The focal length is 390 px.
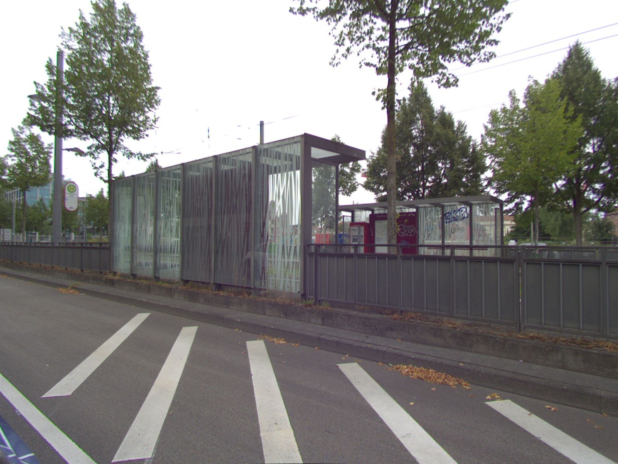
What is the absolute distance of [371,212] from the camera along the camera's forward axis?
771 inches

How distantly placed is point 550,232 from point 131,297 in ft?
268

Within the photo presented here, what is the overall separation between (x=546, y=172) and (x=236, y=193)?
40.8 ft

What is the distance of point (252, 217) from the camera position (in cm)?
727

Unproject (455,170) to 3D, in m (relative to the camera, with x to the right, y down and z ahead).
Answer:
(10.09, -4.08, 26.66)

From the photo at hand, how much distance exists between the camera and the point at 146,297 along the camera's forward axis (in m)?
8.72

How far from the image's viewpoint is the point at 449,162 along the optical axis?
30.5m

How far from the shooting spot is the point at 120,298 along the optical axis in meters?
8.73

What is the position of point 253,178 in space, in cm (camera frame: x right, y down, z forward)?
(-101, -94, 696)

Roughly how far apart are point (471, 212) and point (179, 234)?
12.7 m

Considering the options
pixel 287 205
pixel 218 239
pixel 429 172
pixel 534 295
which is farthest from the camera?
pixel 429 172

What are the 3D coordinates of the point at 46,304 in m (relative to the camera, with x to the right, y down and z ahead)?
(-5.98, 1.60, 8.66)

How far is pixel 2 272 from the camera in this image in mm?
16112

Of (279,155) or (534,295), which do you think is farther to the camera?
(279,155)

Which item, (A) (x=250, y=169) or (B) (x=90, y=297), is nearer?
(A) (x=250, y=169)

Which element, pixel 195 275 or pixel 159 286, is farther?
pixel 159 286

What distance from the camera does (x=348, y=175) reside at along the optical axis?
2001cm

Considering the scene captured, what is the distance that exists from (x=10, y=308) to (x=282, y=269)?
20.7 feet

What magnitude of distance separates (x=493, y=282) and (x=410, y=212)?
46.1 ft

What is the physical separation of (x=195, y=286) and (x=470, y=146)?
24455mm

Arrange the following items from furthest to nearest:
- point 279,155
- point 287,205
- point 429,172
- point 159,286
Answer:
point 429,172 → point 159,286 → point 279,155 → point 287,205

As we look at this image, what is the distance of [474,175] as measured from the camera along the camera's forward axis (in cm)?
2900

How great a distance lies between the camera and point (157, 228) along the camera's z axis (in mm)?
9280
